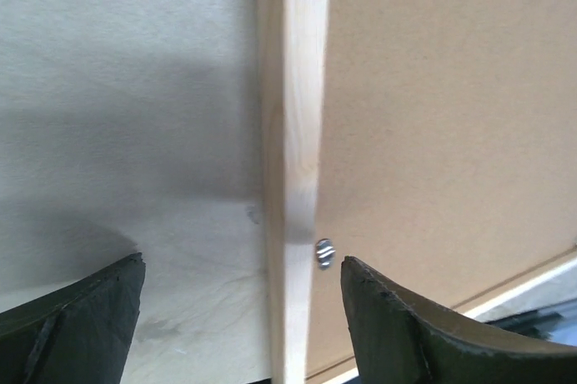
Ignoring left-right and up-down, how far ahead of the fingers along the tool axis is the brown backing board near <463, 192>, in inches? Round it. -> Approx. 3 inches
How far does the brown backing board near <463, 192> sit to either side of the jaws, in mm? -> 130 millimetres to the right
